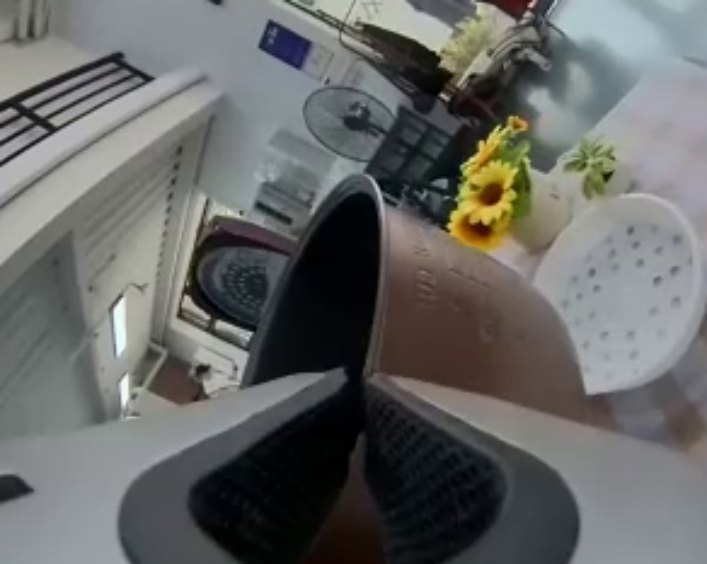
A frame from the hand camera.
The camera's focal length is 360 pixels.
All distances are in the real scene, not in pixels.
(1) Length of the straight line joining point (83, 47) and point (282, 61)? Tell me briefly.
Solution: Around 2.29 metres.
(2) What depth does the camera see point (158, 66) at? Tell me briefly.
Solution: Roughly 2.99 metres from the viewpoint.
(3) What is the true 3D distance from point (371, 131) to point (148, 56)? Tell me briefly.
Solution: About 2.46 metres apart.
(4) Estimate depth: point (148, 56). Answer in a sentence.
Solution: It's 2.92 metres away.
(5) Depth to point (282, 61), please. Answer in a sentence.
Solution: It's about 2.88 metres away.
